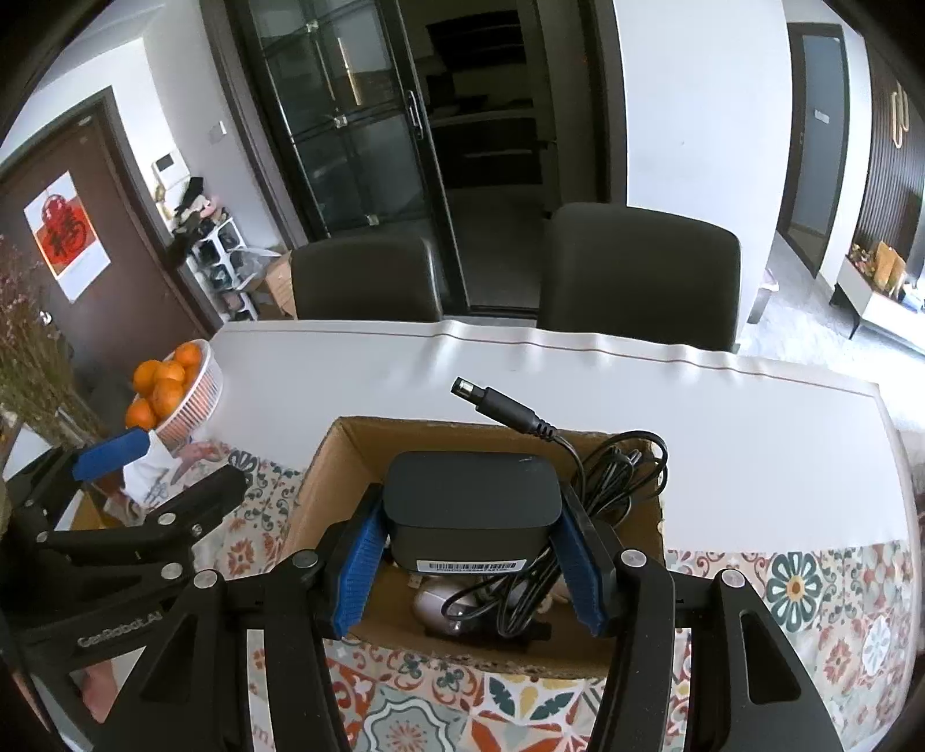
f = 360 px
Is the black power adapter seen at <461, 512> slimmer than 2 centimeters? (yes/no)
No
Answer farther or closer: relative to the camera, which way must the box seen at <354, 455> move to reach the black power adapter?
Closer
